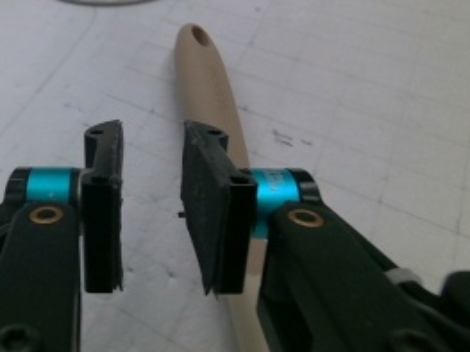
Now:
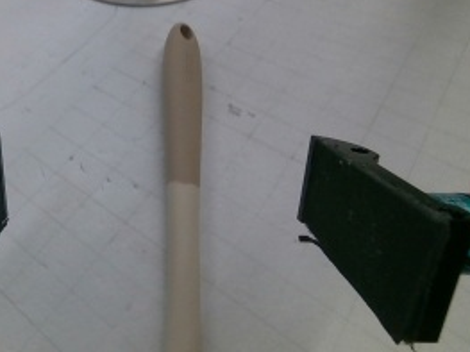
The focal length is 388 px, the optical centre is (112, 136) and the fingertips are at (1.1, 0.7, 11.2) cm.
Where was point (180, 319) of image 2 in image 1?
out of view
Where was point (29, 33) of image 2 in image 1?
out of view
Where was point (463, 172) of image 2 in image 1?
out of view
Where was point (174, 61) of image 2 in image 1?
[192, 78]
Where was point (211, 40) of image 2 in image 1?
[228, 41]
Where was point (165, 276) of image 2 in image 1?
out of view
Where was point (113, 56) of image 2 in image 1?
[103, 76]
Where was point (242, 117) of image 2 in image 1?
[295, 147]
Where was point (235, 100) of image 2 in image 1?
[280, 124]
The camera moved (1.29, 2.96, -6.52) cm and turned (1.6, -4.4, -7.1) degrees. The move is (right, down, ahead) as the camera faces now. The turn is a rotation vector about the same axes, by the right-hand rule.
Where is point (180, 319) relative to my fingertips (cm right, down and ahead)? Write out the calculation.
Match in image 1: out of view, so can't triangulate
Depth by eye: about 15.6 cm
Right of the camera = (x - centre x) * depth / focal length = (180 - 112) * 15.6 / 388 = 2.7 cm
Down from the camera = (y - centre y) * depth / focal length = (319 - 136) * 15.6 / 388 = 7.4 cm
From the fingertips = (right, down, depth) - fingertips = (2.7, 7.4, 15.6) - (1.1, 0.7, 11.2) = (1.6, 6.7, 4.4) cm
Is that point where the fingertips would close? no
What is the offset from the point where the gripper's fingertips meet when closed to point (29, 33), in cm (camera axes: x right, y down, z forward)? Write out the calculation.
Match in image 1: out of view, so can't triangulate
Depth by eye: about 28.2 cm
Right of the camera = (x - centre x) * depth / focal length = (29 - 112) * 28.2 / 388 = -6.0 cm
Down from the camera = (y - centre y) * depth / focal length = (33 - 136) * 28.2 / 388 = -7.5 cm
From the fingertips = (right, down, depth) - fingertips = (-6.0, -7.5, 28.2) - (1.1, 0.7, 11.2) = (-7.1, -8.2, 17.0) cm
Is that point where the fingertips would close? no
